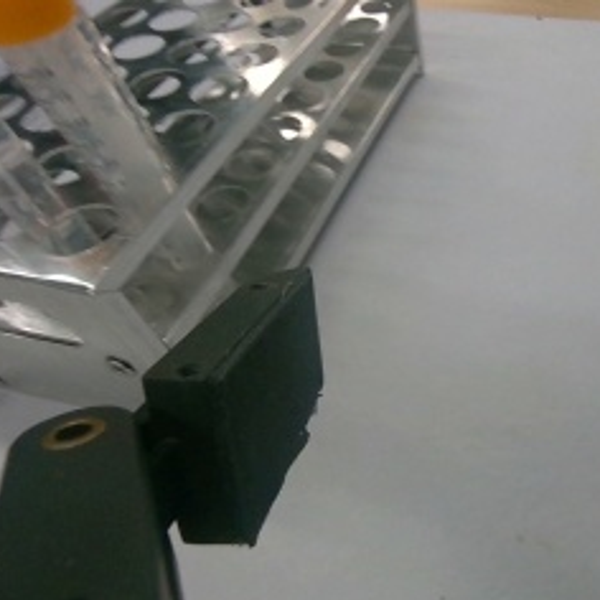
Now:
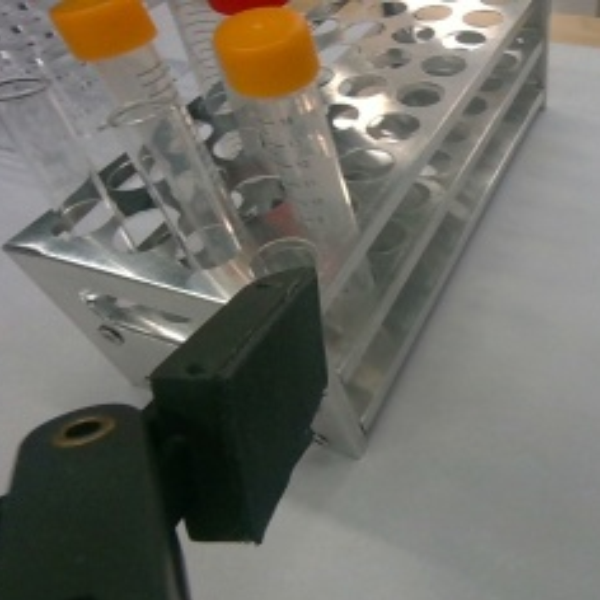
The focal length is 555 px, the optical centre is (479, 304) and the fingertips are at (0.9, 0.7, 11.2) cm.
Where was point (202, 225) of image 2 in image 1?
out of view
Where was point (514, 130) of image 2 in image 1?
[384, 96]
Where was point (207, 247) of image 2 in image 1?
[1, 219]
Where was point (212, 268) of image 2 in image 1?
[7, 238]
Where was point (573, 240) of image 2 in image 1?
[444, 201]
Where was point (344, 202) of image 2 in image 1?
[150, 163]
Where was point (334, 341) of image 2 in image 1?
[165, 311]
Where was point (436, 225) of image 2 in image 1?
[283, 190]
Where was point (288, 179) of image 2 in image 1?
[75, 140]
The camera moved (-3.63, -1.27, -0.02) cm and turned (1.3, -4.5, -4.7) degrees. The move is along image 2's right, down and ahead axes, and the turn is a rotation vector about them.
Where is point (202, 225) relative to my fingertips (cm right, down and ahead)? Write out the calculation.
Match in image 1: out of view, so can't triangulate
Depth: about 16.0 cm
Right of the camera = (x - centre x) * depth / focal length = (202 - 479) * 16.0 / 555 = -8.0 cm
Down from the camera = (y - centre y) * depth / focal length = (225 - 304) * 16.0 / 555 = -2.3 cm
From the fingertips = (right, down, depth) - fingertips = (-8.0, -2.3, 16.0) - (0.9, 0.7, 11.2) = (-8.9, -3.0, 4.8) cm
Would closing now pinch that exact spot? no
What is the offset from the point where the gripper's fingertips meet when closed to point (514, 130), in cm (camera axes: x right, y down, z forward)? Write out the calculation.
Match in image 1: (384, 96)
Lens distortion: small
Without the rotation = (384, 96) rotated by (-1.3, 4.5, 4.7) degrees = (445, 107)
Disparity in x = 445 - 514 = -69 px
Pixels from centre = 445 - 479 = -34 px
Depth = (focal length * move right - pixels from centre * move ahead) / disparity = (555 * (-3.63) - (-34) * (-0.02)) / (-69) = (-2014.65 - 0.68) / (-69) = -2015.33 / (-69) = 29.2 cm
Right of the camera = (x - centre x) * depth / focal length = (514 - 479) * 29.2 / 555 = 1.8 cm
Down from the camera = (y - centre y) * depth / focal length = (130 - 304) * 29.2 / 555 = -9.2 cm
From the fingertips = (right, down, depth) - fingertips = (1.8, -9.2, 29.2) - (0.9, 0.7, 11.2) = (0.9, -9.9, 18.0) cm
Would closing now pinch that exact spot? no
